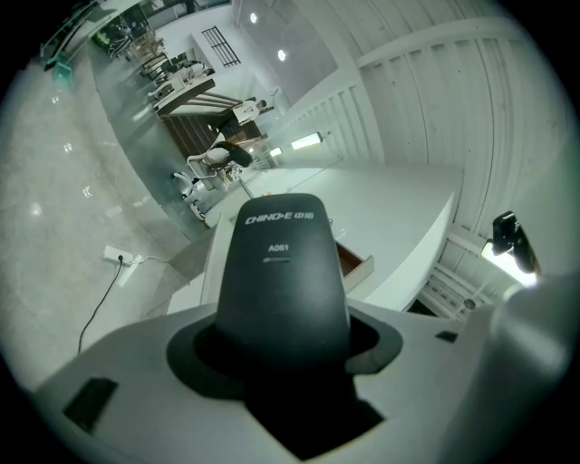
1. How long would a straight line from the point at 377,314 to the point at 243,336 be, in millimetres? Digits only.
80
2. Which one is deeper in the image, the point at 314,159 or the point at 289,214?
point at 314,159
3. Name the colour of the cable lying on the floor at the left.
The cable running down across the floor is black.
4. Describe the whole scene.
A wide, round fisheye view shows an indoor room tilted on its side, with a dark gripper part in the foreground. Behind it is a large white surface, with a glossy pale floor on the left and pale panelled surfaces on the right. Chairs, desks and bright lights can be seen further back.
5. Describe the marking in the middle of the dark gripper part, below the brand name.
Small pale text reading "A061"
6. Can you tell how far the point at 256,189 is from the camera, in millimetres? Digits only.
3323
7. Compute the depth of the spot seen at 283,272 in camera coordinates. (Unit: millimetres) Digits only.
78
